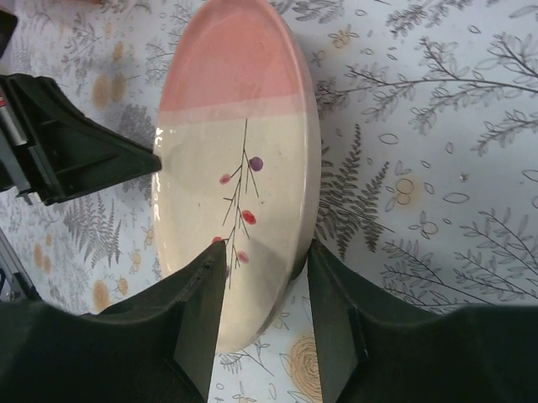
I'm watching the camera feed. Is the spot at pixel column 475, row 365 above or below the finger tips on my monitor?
below
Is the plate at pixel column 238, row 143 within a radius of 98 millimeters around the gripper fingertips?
yes
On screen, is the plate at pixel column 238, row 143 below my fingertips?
no
